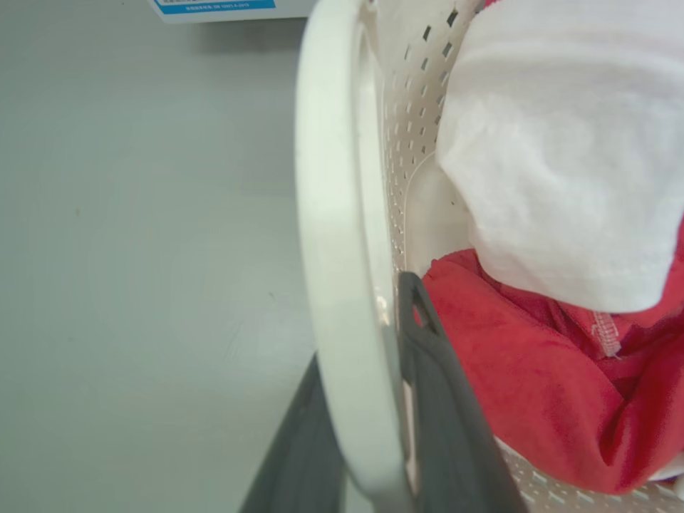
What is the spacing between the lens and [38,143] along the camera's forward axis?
0.299m

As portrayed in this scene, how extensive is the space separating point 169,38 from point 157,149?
0.100 meters

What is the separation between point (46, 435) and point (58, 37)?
1.057 ft

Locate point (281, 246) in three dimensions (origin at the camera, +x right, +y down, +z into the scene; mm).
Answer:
(-43, -6, 261)

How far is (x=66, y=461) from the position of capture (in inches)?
9.53

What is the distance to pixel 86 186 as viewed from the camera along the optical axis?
0.942ft

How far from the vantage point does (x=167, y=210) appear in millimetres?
278

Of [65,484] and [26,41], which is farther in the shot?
[26,41]

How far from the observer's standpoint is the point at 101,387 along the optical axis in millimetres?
251

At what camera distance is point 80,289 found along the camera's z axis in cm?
26.8

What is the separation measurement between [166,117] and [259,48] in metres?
0.092

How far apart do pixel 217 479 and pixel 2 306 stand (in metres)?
0.204

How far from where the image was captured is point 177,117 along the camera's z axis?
0.294 meters

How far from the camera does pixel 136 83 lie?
30.3 centimetres

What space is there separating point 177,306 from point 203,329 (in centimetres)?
2.6

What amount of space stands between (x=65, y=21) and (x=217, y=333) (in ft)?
1.013

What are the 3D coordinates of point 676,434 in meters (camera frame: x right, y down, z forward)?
(0.107, 0.057, 0.095)

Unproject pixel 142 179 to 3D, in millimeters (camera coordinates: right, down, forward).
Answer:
(-151, -58, 284)

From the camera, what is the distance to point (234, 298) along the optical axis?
10.10 inches
